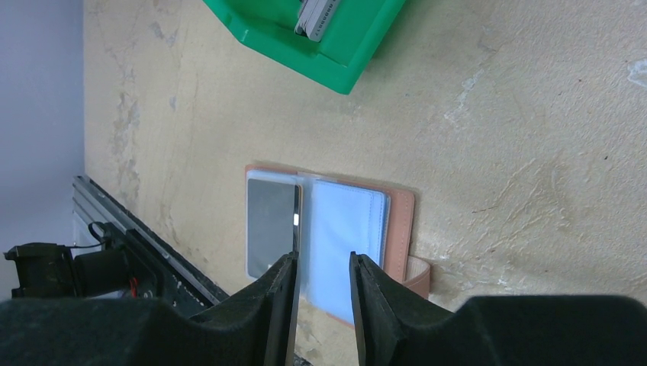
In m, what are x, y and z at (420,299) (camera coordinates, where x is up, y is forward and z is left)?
(-0.029, 0.085, -0.024)

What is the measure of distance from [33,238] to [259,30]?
73.4cm

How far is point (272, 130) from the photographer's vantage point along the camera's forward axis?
28.1 cm

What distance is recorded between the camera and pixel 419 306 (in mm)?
80

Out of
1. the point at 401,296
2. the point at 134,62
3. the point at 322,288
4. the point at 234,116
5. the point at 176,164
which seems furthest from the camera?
the point at 134,62

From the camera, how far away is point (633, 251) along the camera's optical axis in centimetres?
14.2

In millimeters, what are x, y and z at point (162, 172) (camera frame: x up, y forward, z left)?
(19, 418, 212)

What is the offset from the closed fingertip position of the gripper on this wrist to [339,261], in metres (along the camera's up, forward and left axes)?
(-0.025, 0.084, -0.009)

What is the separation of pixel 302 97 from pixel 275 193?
0.078 m

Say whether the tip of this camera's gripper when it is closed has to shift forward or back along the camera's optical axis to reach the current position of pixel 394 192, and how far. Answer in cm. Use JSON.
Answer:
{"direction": "forward", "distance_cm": 6.4}

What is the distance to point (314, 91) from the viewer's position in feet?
0.815

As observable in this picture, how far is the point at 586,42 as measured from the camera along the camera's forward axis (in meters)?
0.147

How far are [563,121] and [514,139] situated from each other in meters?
0.022

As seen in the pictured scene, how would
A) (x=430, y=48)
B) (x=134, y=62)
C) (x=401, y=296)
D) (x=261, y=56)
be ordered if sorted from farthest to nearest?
(x=134, y=62), (x=261, y=56), (x=430, y=48), (x=401, y=296)

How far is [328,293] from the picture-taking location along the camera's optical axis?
0.797 ft

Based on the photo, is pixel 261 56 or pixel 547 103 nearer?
pixel 547 103

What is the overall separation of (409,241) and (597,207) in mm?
96

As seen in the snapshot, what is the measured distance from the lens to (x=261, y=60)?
0.928 ft

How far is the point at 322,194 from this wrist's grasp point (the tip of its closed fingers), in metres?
0.092

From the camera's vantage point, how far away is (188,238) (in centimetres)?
39.1

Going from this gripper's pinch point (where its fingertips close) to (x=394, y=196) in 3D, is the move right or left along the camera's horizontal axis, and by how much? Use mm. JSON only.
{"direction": "right", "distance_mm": 44}

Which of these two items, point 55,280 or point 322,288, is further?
point 55,280

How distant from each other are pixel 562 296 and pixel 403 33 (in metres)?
0.198

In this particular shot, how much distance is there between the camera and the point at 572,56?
0.150 meters

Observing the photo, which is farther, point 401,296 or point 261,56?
point 261,56

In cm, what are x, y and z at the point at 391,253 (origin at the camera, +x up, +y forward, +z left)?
(-4.2, 21.2, -3.9)
